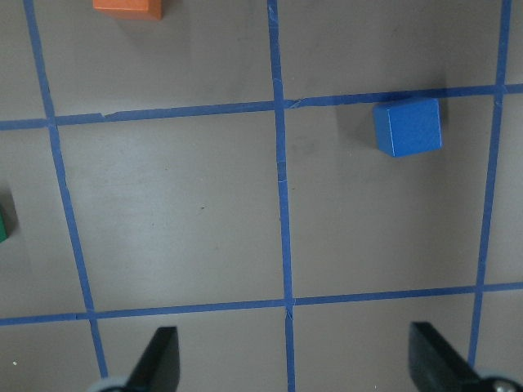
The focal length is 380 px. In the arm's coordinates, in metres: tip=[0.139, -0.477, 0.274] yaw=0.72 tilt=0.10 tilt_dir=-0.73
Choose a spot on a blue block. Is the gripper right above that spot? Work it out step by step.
Blue block: pixel (407, 124)
Spot straight below the gripper: (271, 196)
Offset right in the picture ≈ 0.130 m
Offset up in the picture ≈ 0.079 m
Picture right, in the arm's axes = (cos(yaw), sin(yaw)) = (cos(0.72), sin(0.72)) = (0.752, 0.659)
Picture up, in the arm's axes = (-sin(yaw), cos(yaw)) = (-0.659, 0.752)
Move = offset right * picture right + offset up * picture up = 0.130 * (0.752, 0.659) + 0.079 * (-0.659, 0.752) = (0.046, 0.145) m
New position = tip + move = (0.139, -0.477) + (0.046, 0.145) = (0.185, -0.332) m
Distance to move = sqrt(0.046^2 + 0.145^2) = 0.152 m
Lined up (within 0.02 m)? 0.152 >= 0.02, so no
